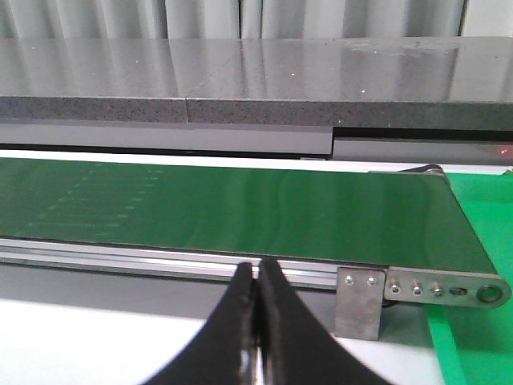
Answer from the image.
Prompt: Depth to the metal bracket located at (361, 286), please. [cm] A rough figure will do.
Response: 29 cm

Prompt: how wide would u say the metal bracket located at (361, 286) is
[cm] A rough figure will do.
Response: 3 cm

